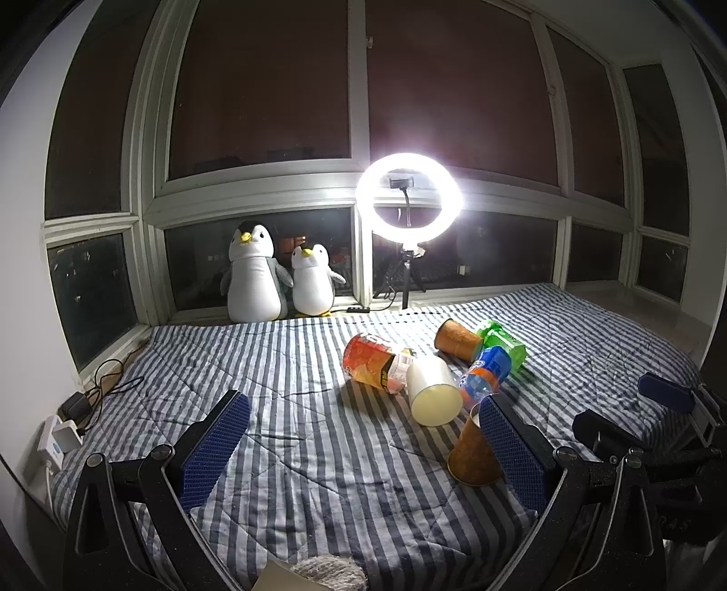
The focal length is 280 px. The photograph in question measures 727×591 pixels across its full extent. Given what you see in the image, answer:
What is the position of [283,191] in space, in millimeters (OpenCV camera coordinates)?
(-236, -343, 738)

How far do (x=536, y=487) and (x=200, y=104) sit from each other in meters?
1.067

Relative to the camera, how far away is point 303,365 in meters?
0.548

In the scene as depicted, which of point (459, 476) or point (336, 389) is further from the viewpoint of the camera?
point (336, 389)

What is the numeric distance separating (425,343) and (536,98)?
1192 millimetres

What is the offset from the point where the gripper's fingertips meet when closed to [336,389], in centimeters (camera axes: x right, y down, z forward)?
(-4.9, 10.2, 33.9)

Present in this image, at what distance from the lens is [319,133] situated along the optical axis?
28.35 inches

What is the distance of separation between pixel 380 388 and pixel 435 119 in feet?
2.863

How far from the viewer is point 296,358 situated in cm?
57.0

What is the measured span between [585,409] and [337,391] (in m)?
0.439

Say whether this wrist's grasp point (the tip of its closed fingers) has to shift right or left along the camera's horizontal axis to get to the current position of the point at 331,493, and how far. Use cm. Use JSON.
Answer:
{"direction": "left", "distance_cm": 3.8}

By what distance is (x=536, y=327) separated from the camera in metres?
0.669

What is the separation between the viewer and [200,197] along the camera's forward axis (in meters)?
0.688

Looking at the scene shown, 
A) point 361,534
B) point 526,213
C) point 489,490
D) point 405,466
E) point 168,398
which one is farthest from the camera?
point 526,213

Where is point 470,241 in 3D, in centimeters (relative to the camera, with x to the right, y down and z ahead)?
(38.8, -25.3, 96.0)

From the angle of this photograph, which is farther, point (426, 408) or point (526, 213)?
point (526, 213)

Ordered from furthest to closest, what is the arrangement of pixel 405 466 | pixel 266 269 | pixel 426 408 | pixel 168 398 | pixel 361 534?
1. pixel 266 269
2. pixel 168 398
3. pixel 426 408
4. pixel 405 466
5. pixel 361 534

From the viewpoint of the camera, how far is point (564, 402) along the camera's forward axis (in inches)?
14.71

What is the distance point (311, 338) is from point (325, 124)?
63.4cm

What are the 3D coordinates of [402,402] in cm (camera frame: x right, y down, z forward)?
(6.1, 14.8, 43.2)

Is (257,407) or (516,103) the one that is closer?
(257,407)

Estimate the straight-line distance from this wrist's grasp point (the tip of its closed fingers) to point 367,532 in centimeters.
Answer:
21.2

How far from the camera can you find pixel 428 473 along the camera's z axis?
29.2 centimetres

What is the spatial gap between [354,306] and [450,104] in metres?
0.803

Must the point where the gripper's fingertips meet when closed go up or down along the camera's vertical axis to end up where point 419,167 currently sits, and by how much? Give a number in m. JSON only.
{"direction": "up", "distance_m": 0.388}

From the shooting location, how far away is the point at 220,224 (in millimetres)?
782

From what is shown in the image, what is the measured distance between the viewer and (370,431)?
1.210 feet
